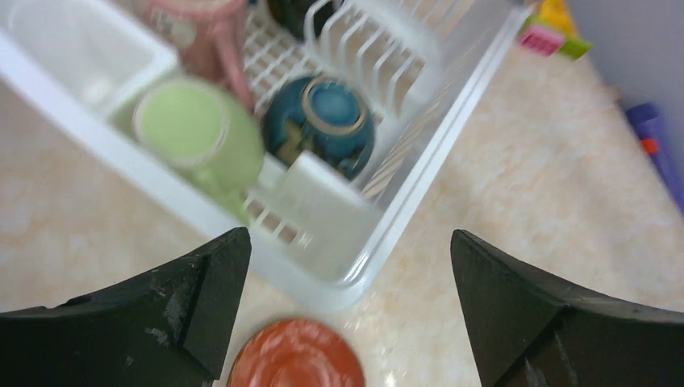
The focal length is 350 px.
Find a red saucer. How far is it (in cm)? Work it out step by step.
Pixel: (298, 355)
Endpoints: (241, 352), (352, 352)
Apparent size = 352 − 241 = 111 px
True size ≈ 9.7 cm
Distance from the camera = focal length × true size / apparent size = 350 × 9.7 / 111 = 30.6 cm
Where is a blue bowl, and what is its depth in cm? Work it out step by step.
Pixel: (317, 118)
Endpoints: (267, 111), (374, 136)
Apparent size = √((374 − 267)² + (136 − 111)²) = 110 px
True size ≈ 10.6 cm
Distance from the camera = focal length × true size / apparent size = 350 × 10.6 / 110 = 33.7 cm
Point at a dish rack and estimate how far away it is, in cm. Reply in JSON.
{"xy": [423, 81], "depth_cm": 40.1}
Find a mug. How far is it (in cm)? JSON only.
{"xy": [195, 128], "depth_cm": 21.4}
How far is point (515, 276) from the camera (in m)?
0.092
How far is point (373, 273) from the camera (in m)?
0.210
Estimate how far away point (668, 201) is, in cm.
56.8
